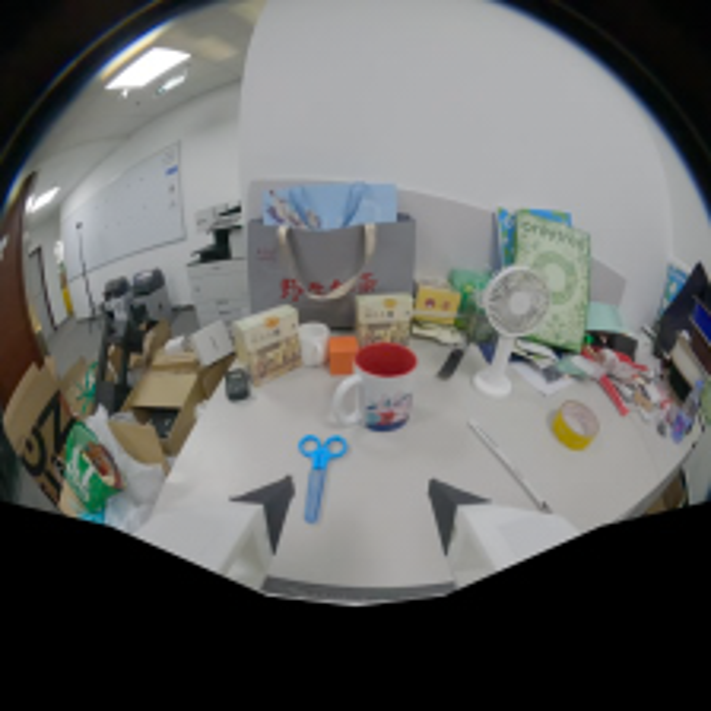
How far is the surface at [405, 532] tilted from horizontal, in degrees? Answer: 0 deg
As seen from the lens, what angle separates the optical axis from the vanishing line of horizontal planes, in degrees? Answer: 33 deg
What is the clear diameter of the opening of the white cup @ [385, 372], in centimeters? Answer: 7.4 cm
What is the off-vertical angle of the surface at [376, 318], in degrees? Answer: 2 deg
